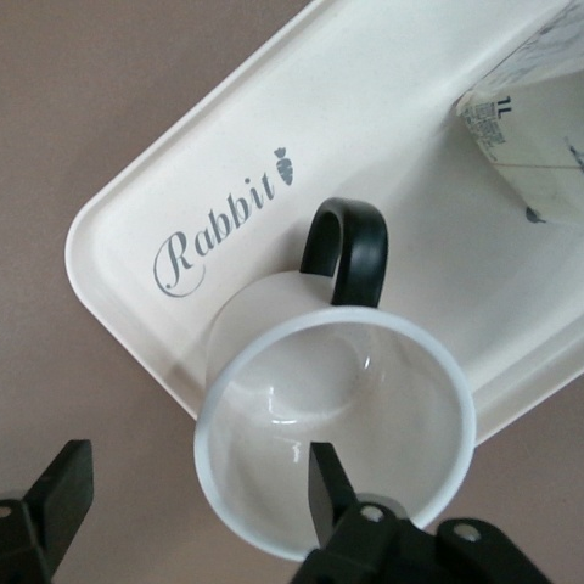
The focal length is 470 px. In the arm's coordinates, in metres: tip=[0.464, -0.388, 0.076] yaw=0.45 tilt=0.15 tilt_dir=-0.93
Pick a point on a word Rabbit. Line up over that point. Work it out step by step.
Word Rabbit: pixel (213, 224)
Going straight down, the gripper lands at: (199, 475)
Offset right in the image ≈ 0.007 m
Offset up in the image ≈ 0.080 m
Image right, in the arm's axes = (cos(yaw), sin(yaw)) = (cos(0.45), sin(0.45)) = (0.900, 0.435)
Image up, in the arm's axes = (-sin(yaw), cos(yaw)) = (-0.435, 0.900)
Move = offset right * image right + offset up * image up = 0.007 * (0.900, 0.435) + 0.080 * (-0.435, 0.900) = (-0.028, 0.075) m
New position = tip + move = (0.464, -0.388) + (-0.028, 0.075) = (0.436, -0.313) m
Length of the move = sqrt((-0.028)^2 + 0.075^2) = 0.080 m
Lined up to begin with (within 0.02 m)? 0.080 >= 0.02, so no
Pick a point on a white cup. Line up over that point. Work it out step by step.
White cup: pixel (335, 408)
Going straight down, the gripper lands at: (199, 475)
Offset right in the image ≈ 0.067 m
Offset up in the image ≈ -0.017 m (measured parallel to the ground, though from here the point appears above the landing spot)
Image right, in the arm's axes = (cos(yaw), sin(yaw)) = (cos(0.45), sin(0.45)) = (0.900, 0.435)
Image up, in the arm's axes = (-sin(yaw), cos(yaw)) = (-0.435, 0.900)
Move = offset right * image right + offset up * image up = 0.067 * (0.900, 0.435) + (-0.017) * (-0.435, 0.900) = (0.068, 0.014) m
New position = tip + move = (0.464, -0.388) + (0.068, 0.014) = (0.532, -0.374) m
Length of the move = sqrt(0.068^2 + 0.014^2) = 0.069 m
Lined up to begin with (within 0.02 m)? 0.069 >= 0.02, so no
